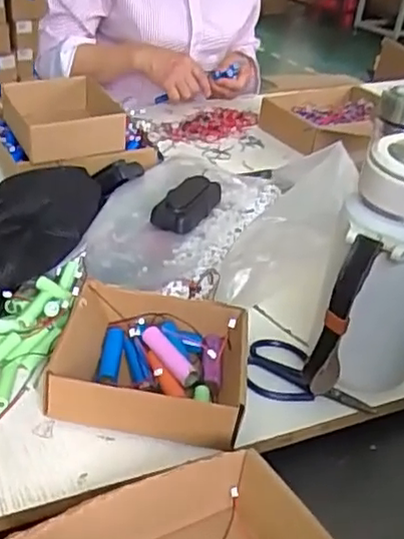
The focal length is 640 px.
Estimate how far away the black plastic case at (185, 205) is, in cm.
75.2
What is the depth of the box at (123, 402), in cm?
57.5
